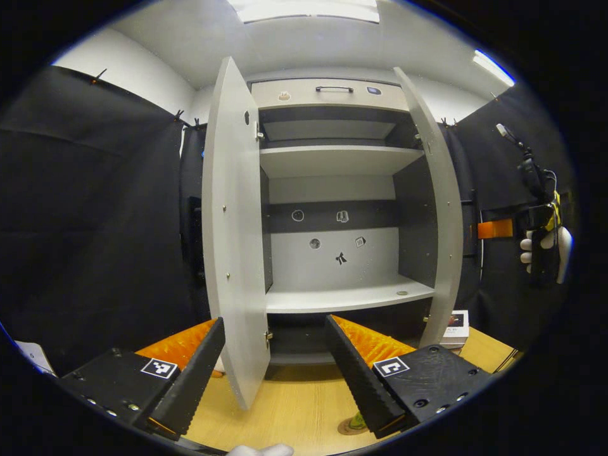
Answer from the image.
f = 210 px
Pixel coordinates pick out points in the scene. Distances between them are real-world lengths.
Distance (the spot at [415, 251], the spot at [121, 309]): 1.11 m
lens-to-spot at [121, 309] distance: 0.49 m
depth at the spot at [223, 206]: 0.23 m
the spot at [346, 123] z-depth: 0.56 m
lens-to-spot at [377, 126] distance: 0.56 m
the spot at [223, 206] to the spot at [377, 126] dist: 0.60 m
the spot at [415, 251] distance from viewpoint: 0.58 m
